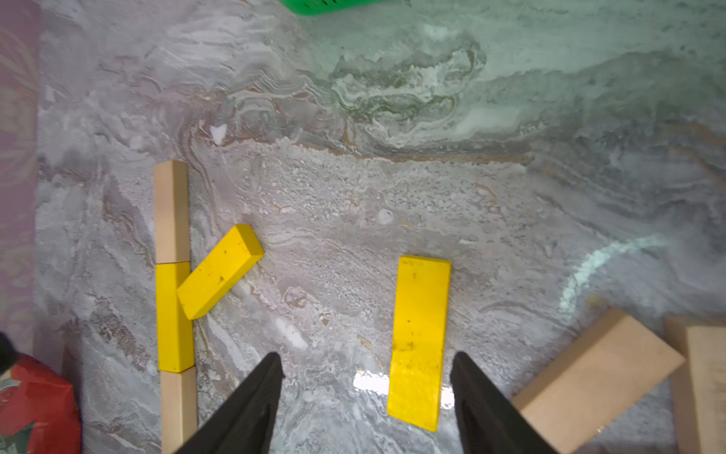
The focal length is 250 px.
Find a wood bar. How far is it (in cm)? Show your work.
Pixel: (171, 212)
Opposite edges: (154, 212), (188, 211)
Size in pixels = sqrt((188 - 154)^2 + (212 - 211)^2) = 34 px
True size ≈ 3.3 cm
Depth = focal length * true size / size in pixels = 250 * 3.3 / 34 = 24.3 cm
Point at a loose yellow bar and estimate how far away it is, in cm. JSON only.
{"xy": [418, 337], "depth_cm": 15.1}
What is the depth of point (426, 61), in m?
0.165
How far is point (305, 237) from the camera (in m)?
0.197
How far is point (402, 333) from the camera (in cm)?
15.4
